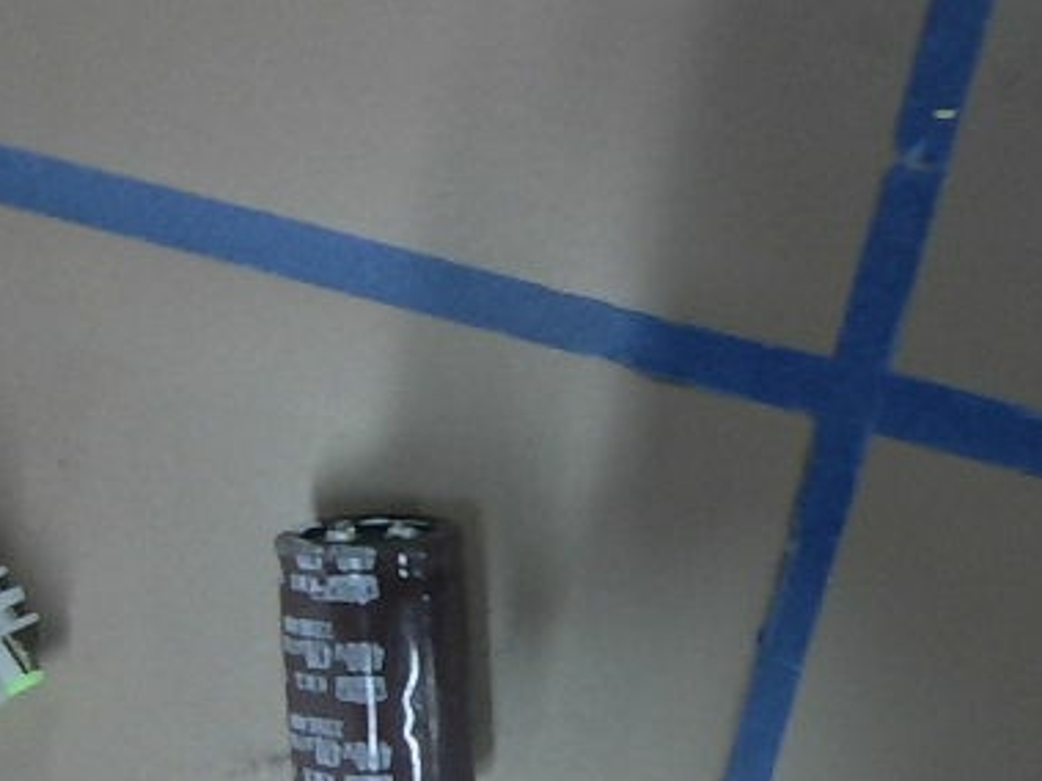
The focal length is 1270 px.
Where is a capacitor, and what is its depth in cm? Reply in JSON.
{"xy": [372, 587], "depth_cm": 20.2}
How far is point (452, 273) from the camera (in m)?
0.217
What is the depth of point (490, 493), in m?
0.225
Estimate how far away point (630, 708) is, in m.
0.232
